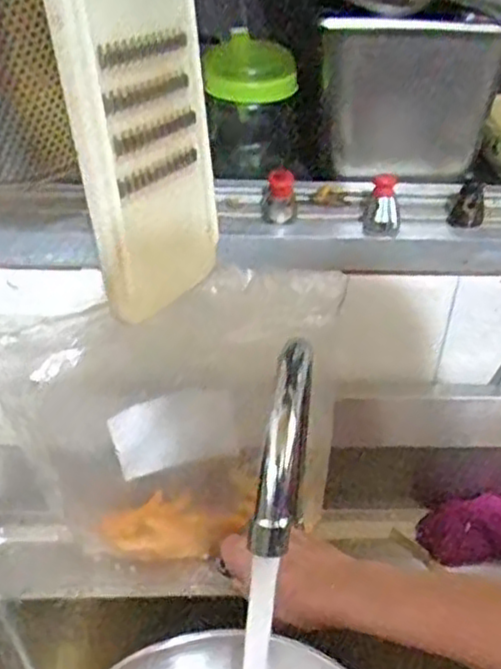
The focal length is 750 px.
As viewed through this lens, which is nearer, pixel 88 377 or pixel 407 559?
pixel 88 377

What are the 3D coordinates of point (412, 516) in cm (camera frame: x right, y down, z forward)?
(14.7, 16.5, 66.0)

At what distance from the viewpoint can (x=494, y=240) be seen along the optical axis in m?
0.582

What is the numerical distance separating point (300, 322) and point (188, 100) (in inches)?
5.98

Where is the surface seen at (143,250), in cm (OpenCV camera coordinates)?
(-5.9, -4.5, 43.6)

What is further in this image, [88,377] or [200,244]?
[88,377]

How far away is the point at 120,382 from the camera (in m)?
0.561

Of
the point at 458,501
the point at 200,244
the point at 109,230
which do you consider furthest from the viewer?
the point at 458,501

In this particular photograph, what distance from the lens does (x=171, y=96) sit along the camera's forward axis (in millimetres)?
434

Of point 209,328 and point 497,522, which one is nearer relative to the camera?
point 209,328

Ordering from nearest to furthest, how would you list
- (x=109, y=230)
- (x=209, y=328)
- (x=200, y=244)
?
1. (x=109, y=230)
2. (x=200, y=244)
3. (x=209, y=328)

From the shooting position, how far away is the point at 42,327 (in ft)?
1.665

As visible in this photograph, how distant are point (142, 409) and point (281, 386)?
182mm

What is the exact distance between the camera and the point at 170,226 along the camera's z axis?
0.452 metres

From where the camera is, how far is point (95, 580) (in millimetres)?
669

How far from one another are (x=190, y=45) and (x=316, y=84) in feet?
0.670

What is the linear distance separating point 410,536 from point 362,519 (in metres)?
0.049

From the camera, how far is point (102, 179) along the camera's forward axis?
1.264ft

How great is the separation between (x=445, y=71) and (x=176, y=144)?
0.824 feet

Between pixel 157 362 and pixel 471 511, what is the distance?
1.051 feet

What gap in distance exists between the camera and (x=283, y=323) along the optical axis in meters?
0.504

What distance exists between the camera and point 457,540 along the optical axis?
66.1cm

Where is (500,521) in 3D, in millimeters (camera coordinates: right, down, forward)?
(228, 170, 656)
